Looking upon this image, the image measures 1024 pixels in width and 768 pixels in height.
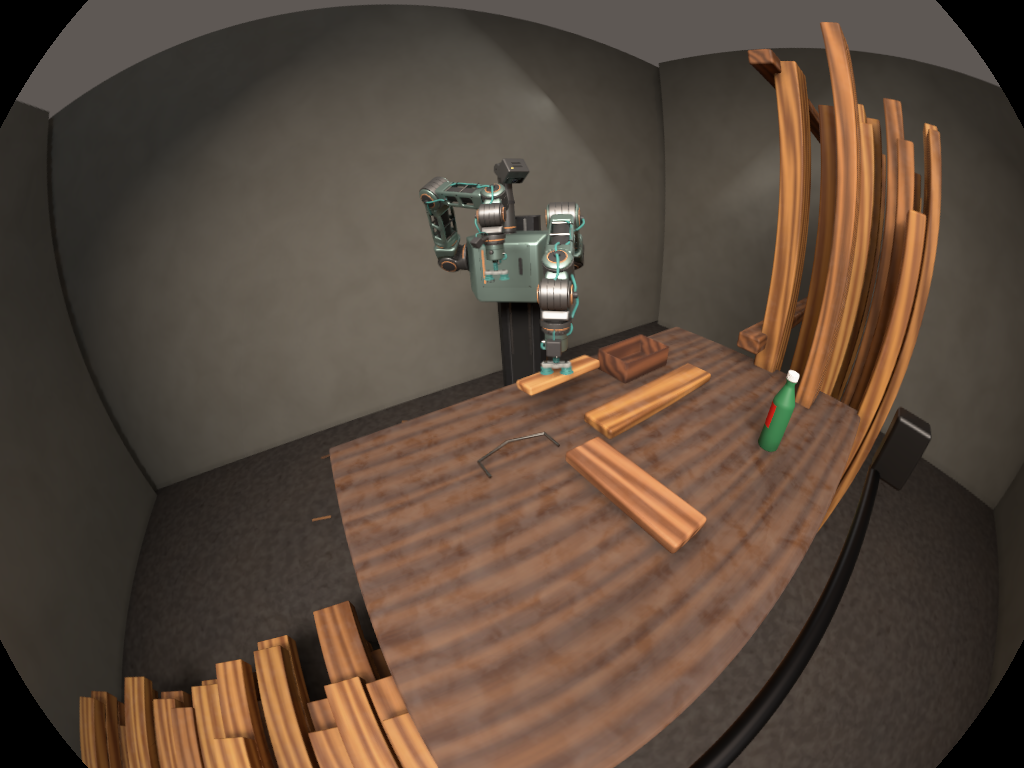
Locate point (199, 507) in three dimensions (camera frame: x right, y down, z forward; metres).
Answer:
(-2.028, 0.801, 1.481)

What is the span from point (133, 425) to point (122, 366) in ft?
1.44

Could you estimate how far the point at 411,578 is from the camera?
50.6 centimetres

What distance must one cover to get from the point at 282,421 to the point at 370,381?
27.98 inches

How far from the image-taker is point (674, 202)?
2818mm

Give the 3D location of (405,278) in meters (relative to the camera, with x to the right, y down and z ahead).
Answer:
(-0.697, -0.690, 2.113)

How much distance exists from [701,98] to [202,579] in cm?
498.7

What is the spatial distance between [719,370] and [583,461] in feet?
2.31

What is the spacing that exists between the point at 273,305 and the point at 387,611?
1.97m

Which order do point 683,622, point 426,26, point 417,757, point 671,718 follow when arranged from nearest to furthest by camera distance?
1. point 671,718
2. point 683,622
3. point 417,757
4. point 426,26

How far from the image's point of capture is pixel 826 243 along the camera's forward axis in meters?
0.73

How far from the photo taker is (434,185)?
3.215 ft

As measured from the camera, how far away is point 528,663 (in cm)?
37.4

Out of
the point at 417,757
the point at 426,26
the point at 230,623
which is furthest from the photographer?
the point at 426,26

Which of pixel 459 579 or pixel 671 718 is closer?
pixel 671 718

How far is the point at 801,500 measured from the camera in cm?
53.8

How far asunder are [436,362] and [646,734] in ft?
7.97

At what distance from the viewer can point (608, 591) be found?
467 millimetres

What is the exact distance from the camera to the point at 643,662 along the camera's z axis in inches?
13.84

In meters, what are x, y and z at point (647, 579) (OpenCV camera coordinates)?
(0.223, 0.322, 0.474)

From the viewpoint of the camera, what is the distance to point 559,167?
230.2 cm

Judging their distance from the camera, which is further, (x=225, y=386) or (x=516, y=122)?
(x=516, y=122)

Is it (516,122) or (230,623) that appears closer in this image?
(230,623)
